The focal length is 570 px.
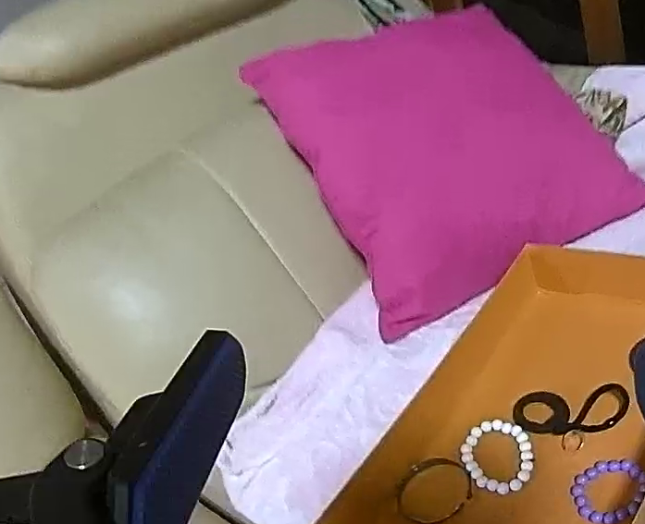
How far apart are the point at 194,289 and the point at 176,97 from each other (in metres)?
0.273

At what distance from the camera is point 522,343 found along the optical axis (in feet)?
1.656

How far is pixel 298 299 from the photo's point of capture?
618 mm

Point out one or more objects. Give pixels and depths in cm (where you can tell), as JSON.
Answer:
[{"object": "metal bangle", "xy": [434, 487]}, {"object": "magenta pillow", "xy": [446, 148], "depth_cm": 59.4}]

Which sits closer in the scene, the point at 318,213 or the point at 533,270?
the point at 533,270

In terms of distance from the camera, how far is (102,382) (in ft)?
1.866

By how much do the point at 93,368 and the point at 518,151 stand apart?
52.8cm

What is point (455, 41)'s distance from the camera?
66.9 cm

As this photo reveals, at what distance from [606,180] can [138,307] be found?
0.555m

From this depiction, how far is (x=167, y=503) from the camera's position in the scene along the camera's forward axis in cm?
9.1

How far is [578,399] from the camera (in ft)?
1.389

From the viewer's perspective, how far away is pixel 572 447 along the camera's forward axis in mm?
390

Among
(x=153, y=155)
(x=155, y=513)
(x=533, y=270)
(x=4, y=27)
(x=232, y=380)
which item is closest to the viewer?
(x=155, y=513)

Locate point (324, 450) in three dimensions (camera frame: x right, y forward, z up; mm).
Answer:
(-3, 509, -175)

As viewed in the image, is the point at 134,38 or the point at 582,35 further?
the point at 582,35

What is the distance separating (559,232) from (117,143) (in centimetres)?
53.3

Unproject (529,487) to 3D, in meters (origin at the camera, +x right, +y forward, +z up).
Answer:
(0.145, 0.380, -0.173)

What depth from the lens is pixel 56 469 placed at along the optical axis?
0.085 meters
